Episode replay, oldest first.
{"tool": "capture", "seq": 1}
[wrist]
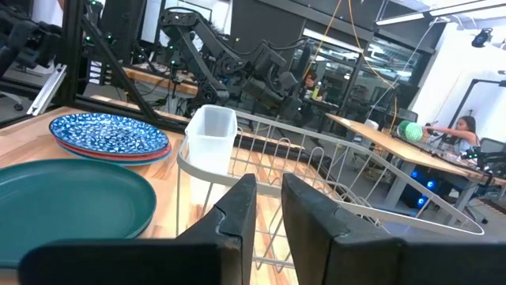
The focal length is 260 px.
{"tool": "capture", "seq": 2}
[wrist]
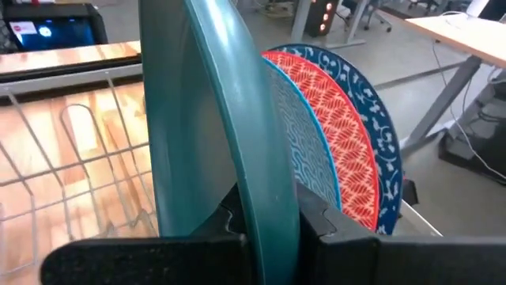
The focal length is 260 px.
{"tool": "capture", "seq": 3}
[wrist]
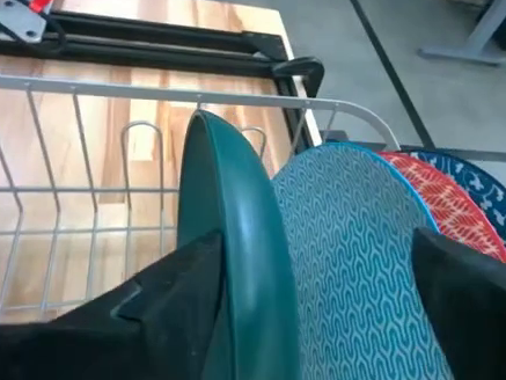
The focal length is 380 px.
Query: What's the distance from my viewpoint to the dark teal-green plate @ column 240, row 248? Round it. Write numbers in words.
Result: Four inches
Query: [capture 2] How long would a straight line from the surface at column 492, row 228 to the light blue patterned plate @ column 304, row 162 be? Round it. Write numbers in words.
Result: Sixty-nine inches
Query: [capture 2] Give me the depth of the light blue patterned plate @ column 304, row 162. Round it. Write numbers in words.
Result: Six inches
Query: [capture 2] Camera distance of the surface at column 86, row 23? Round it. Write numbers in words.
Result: Sixty-two inches
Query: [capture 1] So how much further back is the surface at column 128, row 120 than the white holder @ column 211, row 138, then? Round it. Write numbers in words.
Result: Eleven inches
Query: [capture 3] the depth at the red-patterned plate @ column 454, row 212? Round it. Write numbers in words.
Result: Seven inches
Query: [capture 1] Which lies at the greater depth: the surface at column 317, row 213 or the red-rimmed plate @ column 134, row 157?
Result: The red-rimmed plate @ column 134, row 157
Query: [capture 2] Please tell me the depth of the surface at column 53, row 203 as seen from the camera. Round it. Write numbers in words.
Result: Eleven inches
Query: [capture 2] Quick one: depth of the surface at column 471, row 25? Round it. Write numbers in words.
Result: Fifty-one inches
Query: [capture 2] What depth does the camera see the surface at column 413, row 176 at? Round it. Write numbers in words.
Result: Sixty inches
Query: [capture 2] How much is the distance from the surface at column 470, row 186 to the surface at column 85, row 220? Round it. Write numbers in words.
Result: Seventy-seven inches
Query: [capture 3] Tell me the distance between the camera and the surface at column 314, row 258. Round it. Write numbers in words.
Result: Nine inches
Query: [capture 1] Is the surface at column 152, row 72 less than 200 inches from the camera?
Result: Yes
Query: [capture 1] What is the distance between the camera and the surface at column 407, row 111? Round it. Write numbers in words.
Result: One hundred forty-five inches
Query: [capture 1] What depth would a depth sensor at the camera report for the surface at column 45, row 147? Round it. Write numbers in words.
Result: Seventeen inches
